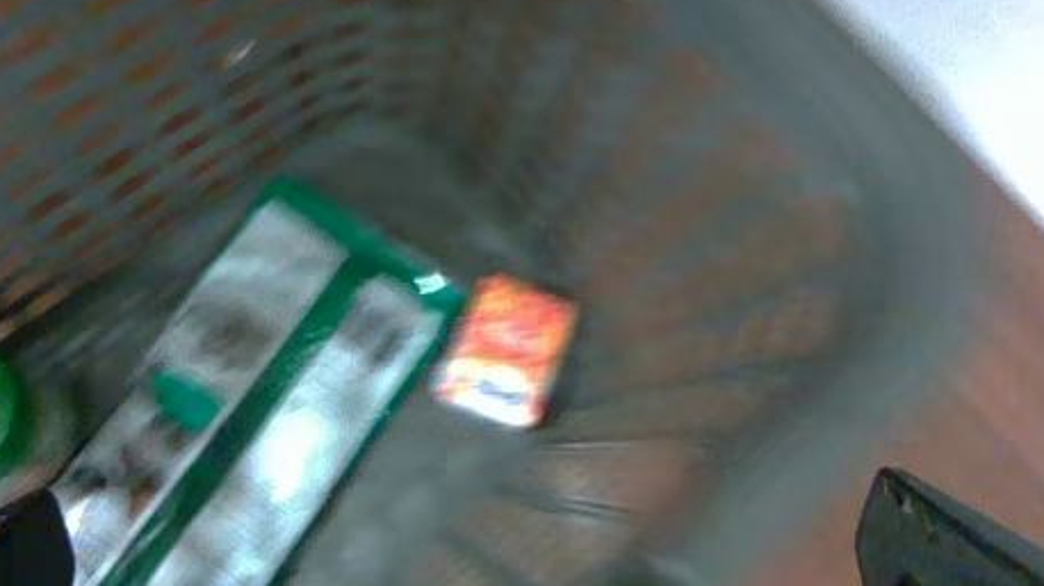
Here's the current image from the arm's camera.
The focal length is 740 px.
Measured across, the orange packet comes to 59 mm.
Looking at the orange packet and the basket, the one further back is the orange packet.
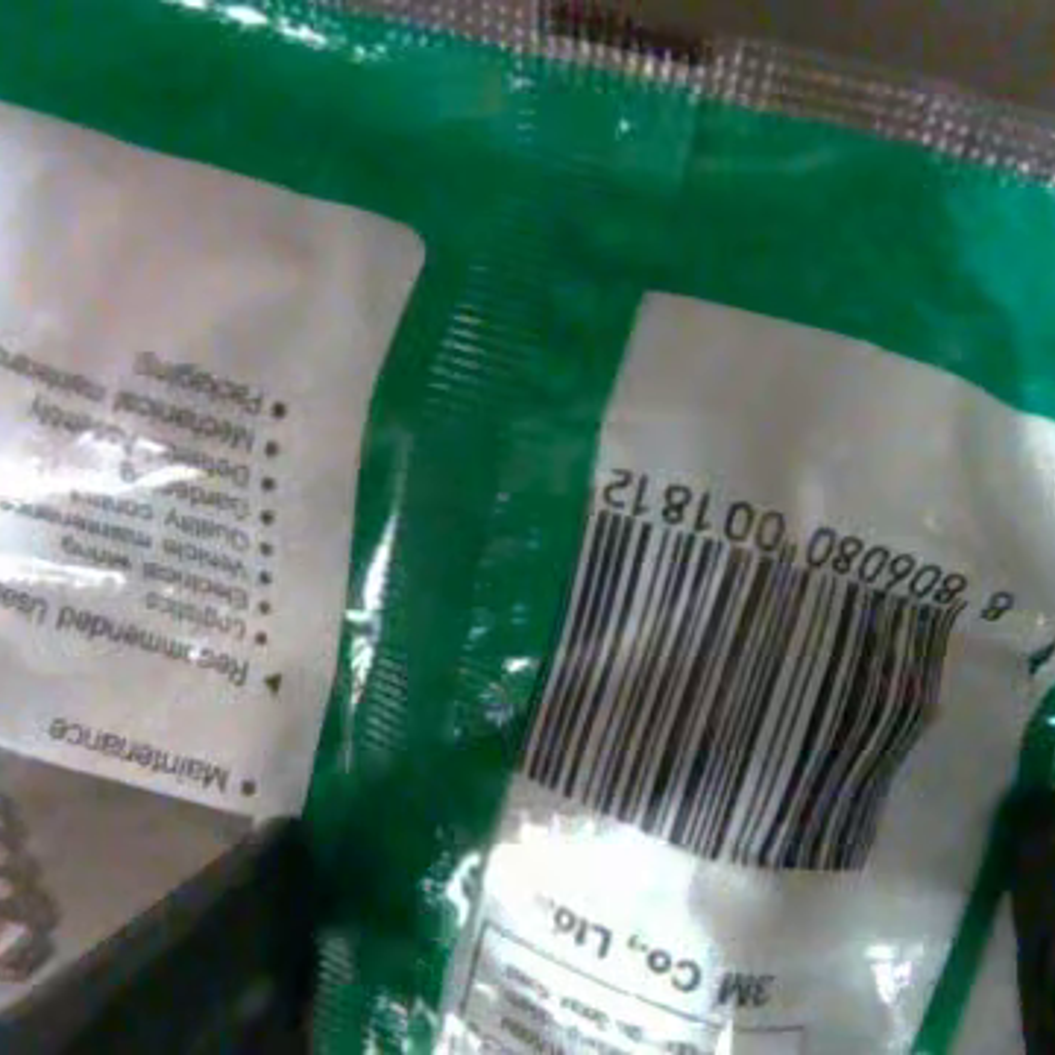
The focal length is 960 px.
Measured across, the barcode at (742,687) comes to 32 mm.
